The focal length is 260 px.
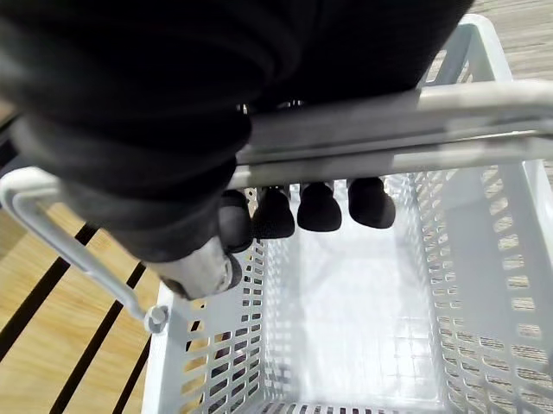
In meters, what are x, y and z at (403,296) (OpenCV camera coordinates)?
(0.156, 0.093, 0.311)

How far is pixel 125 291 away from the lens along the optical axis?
17.9cm

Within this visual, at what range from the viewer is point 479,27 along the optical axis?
186 mm

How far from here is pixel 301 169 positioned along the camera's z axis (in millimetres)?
83

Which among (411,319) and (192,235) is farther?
(411,319)

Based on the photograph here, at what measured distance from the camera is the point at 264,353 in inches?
12.59

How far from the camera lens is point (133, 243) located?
0.062 meters

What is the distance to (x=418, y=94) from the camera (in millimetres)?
65

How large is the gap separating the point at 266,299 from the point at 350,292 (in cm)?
10.6

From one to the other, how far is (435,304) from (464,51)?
0.814 ft

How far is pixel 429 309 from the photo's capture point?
0.983 ft

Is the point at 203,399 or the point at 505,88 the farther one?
the point at 203,399

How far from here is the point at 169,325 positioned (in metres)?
0.177

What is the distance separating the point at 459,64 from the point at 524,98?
19.4 cm

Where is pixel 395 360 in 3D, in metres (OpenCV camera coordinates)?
(0.138, 0.159, 0.292)

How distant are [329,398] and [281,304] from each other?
113mm

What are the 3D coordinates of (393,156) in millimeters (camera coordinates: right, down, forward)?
(36, -18, 76)

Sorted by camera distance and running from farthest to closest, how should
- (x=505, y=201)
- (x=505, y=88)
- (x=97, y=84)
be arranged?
(x=505, y=201)
(x=505, y=88)
(x=97, y=84)

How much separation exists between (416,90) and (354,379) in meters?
0.318

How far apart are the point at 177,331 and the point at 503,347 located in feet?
0.744

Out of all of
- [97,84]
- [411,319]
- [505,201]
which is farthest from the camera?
[411,319]

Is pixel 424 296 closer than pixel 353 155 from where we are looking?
No

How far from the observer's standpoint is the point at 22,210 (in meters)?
0.096
